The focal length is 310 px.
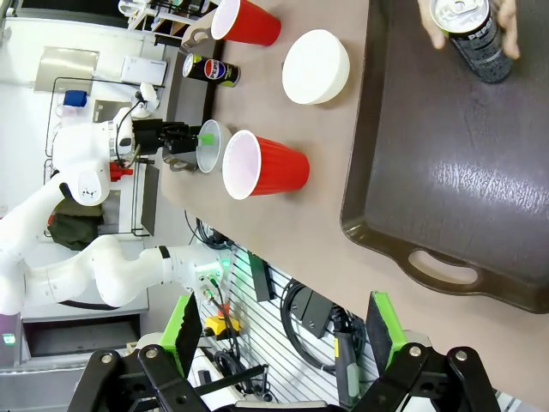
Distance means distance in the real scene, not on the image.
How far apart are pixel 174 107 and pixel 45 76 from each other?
312.0 cm

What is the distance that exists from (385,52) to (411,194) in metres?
0.188

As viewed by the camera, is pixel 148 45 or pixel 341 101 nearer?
pixel 341 101

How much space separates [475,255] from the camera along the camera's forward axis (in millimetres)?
279

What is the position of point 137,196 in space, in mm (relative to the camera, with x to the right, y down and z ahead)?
(-1886, -224, 3871)

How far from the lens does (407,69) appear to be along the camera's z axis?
33.2 centimetres

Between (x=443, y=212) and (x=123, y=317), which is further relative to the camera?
(x=123, y=317)

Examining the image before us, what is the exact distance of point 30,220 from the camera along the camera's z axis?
532 mm

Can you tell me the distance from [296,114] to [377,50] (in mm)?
181

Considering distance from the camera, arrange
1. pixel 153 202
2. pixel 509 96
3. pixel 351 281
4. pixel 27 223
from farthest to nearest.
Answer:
1. pixel 153 202
2. pixel 27 223
3. pixel 351 281
4. pixel 509 96

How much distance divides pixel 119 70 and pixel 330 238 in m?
3.699

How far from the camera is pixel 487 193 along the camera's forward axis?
26.8cm

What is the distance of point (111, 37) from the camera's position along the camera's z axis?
2859mm

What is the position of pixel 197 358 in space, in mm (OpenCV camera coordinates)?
(-295, 527, 1022)

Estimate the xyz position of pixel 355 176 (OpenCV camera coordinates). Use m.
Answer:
(0.096, -0.046, 0.382)

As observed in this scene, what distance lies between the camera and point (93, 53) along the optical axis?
280.4cm

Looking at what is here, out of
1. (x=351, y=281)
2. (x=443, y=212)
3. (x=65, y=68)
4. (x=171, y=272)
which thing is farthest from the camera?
(x=65, y=68)

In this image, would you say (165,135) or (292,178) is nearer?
(292,178)

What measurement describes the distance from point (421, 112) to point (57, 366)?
434.5cm

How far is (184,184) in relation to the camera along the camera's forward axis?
0.867 m

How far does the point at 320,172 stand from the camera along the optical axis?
45.8cm

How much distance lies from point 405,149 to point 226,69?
1.378ft

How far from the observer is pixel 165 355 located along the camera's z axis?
3.78 inches
